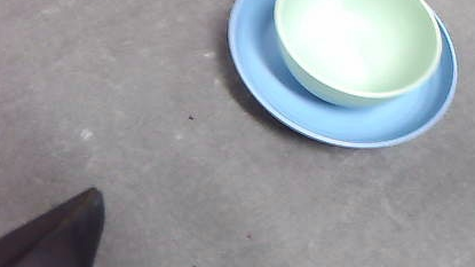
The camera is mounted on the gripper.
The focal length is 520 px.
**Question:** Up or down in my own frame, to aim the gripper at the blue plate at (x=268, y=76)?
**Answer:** Down

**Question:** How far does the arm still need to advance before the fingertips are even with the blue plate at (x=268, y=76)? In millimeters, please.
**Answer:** 323 millimeters

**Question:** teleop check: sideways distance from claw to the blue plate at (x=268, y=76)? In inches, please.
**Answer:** Left by 1.1 inches

